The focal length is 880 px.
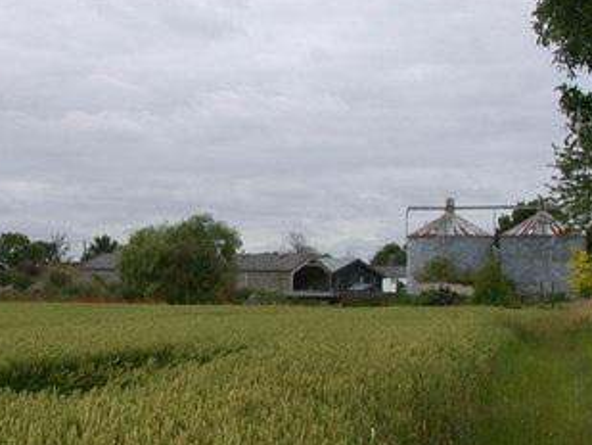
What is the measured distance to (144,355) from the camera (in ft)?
46.6

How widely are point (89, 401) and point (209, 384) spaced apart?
1.80 metres

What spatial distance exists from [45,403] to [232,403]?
153cm

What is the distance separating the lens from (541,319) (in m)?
43.3

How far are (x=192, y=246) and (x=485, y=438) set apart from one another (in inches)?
2094

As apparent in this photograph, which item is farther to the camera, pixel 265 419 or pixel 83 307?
pixel 83 307

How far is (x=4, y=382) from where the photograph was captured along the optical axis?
432 inches

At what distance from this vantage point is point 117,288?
65.4 meters

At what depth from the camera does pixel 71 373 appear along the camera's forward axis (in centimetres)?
1214

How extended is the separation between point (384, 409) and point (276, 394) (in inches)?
40.8

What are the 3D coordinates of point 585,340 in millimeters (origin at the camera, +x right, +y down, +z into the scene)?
(10123, 4181, 32686)

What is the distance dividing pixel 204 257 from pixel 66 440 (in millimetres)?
59367

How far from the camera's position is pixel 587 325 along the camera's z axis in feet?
129

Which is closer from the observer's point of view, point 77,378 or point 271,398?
point 271,398

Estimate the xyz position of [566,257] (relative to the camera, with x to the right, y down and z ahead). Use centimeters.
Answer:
(2170, 289, 7484)

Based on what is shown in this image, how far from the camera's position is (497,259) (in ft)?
249

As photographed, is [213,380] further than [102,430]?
Yes

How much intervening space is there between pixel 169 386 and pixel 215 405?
51.6 inches

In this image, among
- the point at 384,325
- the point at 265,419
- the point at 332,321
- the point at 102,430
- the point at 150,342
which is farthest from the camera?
the point at 332,321

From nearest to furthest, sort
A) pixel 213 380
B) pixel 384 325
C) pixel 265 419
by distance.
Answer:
pixel 265 419 → pixel 213 380 → pixel 384 325

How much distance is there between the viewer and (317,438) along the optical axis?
6374 mm

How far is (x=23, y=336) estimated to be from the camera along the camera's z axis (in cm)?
1526

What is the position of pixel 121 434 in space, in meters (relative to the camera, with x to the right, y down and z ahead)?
(-1.14, 1.39, 5.65)
